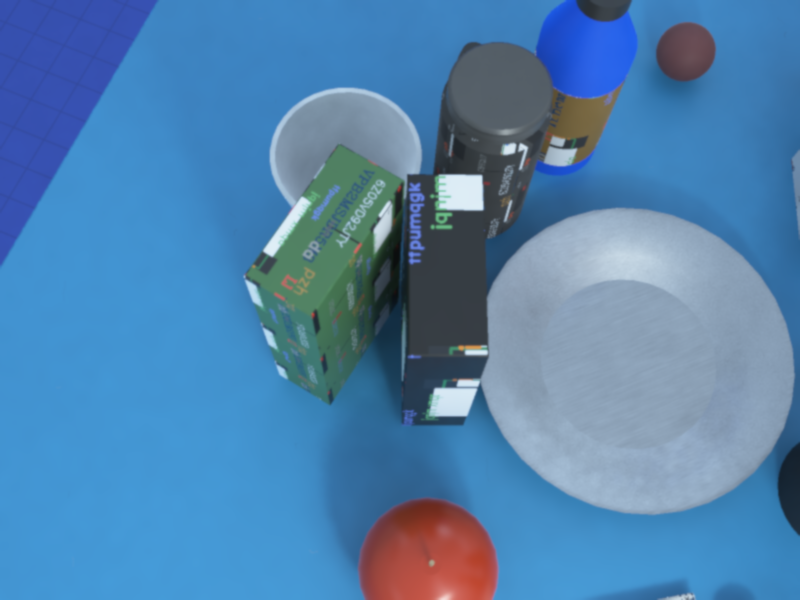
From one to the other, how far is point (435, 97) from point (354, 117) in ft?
0.30

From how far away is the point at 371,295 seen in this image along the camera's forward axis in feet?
1.87

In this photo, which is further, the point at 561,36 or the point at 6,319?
the point at 6,319

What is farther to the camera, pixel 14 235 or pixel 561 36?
pixel 14 235

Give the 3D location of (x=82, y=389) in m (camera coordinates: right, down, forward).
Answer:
(-0.199, 0.056, 0.640)

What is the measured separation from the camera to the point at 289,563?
608 mm

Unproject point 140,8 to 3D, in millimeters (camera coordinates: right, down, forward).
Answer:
(-442, -496, 1742)

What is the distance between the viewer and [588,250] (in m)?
0.66

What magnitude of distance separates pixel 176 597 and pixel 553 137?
36.2cm

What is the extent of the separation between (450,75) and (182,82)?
243mm

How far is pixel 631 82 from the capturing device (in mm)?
718

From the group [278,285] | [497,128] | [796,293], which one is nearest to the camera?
[278,285]

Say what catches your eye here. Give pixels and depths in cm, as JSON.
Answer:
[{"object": "jar", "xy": [495, 125], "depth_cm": 53.9}]

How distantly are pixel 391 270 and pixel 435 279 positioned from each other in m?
0.09

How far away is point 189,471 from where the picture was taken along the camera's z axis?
62.5 centimetres

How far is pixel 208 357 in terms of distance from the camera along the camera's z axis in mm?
648

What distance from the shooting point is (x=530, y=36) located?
729 mm

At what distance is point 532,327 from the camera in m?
0.65
